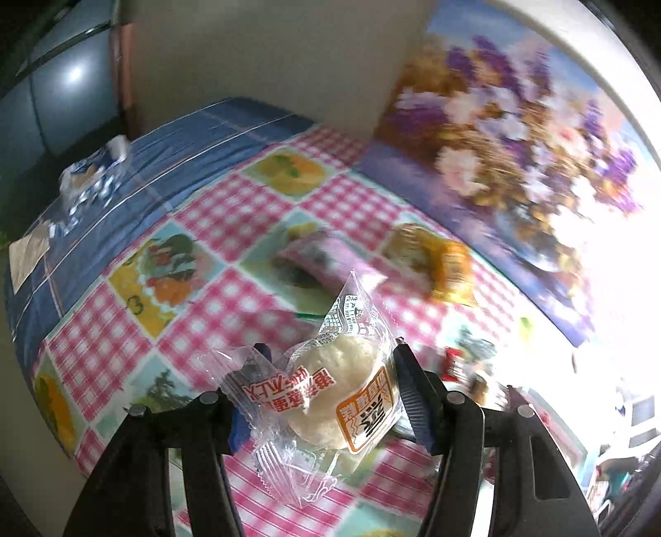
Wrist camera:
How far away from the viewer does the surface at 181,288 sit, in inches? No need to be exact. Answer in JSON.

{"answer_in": 10}

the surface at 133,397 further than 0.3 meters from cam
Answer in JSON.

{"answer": false}

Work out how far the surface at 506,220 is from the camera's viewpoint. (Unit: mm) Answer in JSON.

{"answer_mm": 319}

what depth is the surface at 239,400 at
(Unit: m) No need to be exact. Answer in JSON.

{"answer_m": 0.08}

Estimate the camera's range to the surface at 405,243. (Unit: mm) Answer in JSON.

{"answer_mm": 341}

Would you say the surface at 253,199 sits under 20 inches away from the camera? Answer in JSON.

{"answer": true}

